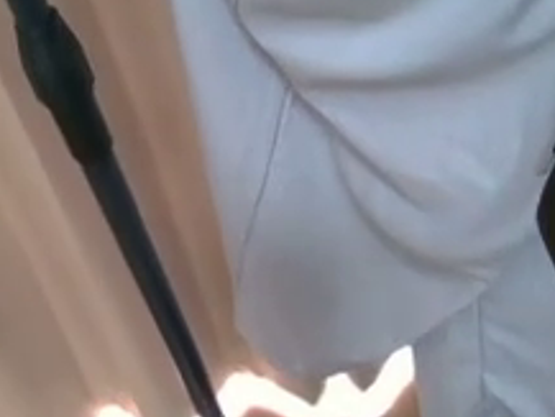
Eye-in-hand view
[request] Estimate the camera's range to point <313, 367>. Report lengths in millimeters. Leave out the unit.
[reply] 884
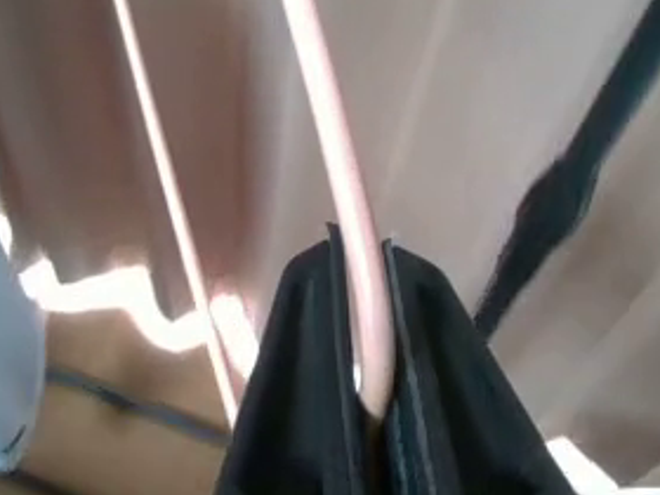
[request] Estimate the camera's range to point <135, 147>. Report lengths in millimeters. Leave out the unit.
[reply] 867
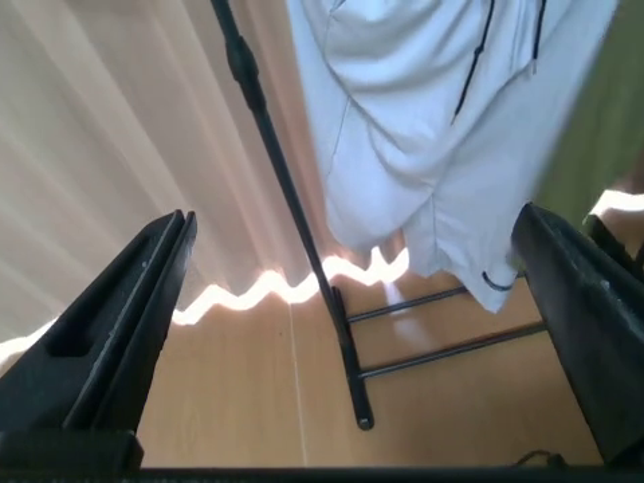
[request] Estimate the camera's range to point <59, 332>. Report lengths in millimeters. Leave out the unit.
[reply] 104
